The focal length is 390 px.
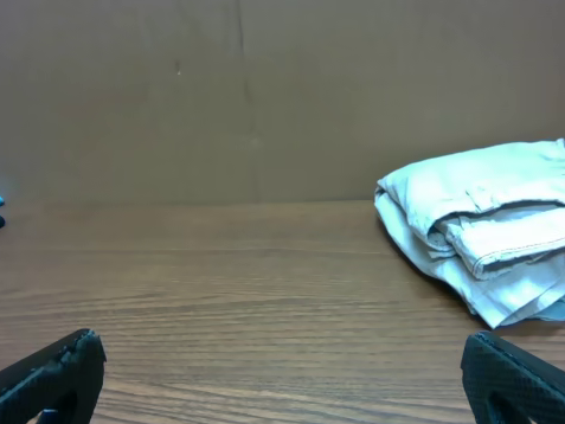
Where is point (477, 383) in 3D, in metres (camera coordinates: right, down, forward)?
(0.045, 0.040, 0.089)

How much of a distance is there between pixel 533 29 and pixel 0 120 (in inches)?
31.88

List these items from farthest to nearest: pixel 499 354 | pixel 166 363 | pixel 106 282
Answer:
pixel 106 282 → pixel 166 363 → pixel 499 354

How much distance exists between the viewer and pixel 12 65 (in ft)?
1.929

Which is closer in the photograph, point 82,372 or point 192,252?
point 82,372

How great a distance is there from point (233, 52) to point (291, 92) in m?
0.098

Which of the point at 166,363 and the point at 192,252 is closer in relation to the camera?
the point at 166,363

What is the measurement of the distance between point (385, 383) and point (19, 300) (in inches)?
16.33

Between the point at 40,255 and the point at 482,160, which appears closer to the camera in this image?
the point at 482,160

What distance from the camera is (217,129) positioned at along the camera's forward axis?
59.7 centimetres

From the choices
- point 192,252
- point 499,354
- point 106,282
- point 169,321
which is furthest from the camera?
point 192,252

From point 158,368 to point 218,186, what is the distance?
357mm

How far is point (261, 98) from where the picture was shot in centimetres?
56.4

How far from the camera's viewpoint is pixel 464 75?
51.4cm

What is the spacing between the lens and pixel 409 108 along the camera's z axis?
1.788 ft

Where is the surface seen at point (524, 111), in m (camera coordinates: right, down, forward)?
(0.334, -0.138, 0.526)

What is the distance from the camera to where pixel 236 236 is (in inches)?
21.66

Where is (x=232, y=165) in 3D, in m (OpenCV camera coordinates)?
(-0.081, -0.076, 0.624)

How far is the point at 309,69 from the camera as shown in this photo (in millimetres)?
536

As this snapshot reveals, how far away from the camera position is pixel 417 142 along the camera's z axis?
568mm

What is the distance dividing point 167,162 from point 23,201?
0.319 metres

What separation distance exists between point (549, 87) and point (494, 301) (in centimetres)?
34.4

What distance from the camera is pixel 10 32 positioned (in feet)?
1.844
